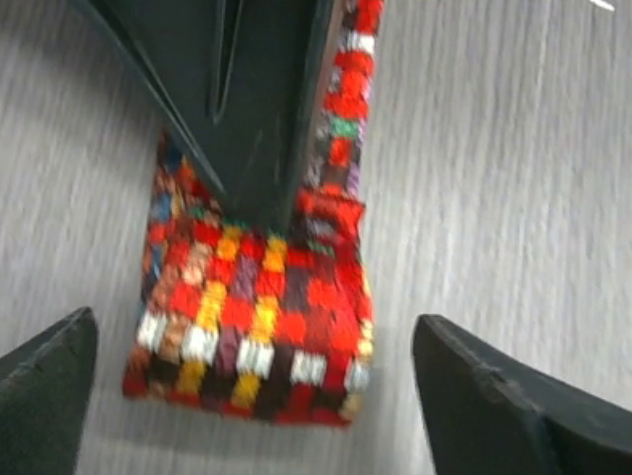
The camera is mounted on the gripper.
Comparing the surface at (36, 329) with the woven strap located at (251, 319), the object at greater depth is the surface at (36, 329).
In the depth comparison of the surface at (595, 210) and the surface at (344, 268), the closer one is the surface at (344, 268).
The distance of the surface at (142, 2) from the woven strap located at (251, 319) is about 0.077 m.
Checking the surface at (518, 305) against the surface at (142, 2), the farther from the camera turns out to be the surface at (518, 305).
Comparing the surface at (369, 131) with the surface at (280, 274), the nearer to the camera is the surface at (280, 274).
